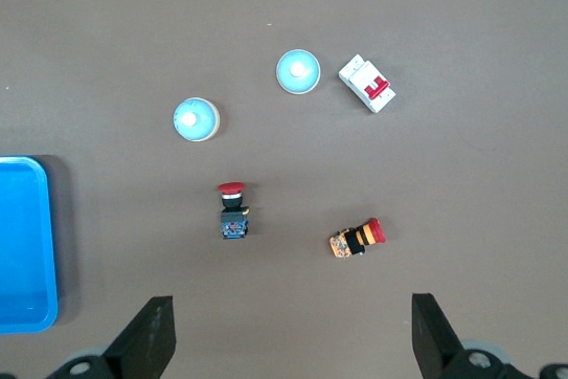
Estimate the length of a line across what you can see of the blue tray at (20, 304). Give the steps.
True size ≈ 26.1 cm
Opposite edges: (19, 157), (19, 332)
Apparent size = 332 − 157 = 175 px
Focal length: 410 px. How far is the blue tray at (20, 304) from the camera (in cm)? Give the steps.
Depth = focal length × true size ÷ apparent size = 410 × 26.1 ÷ 175 = 61.1 cm
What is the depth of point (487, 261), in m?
0.611
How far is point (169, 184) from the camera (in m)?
0.609
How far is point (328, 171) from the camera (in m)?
0.605
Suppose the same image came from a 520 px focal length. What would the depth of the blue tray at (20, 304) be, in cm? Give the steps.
Depth = focal length × true size ÷ apparent size = 520 × 26.1 ÷ 175 = 77.6 cm
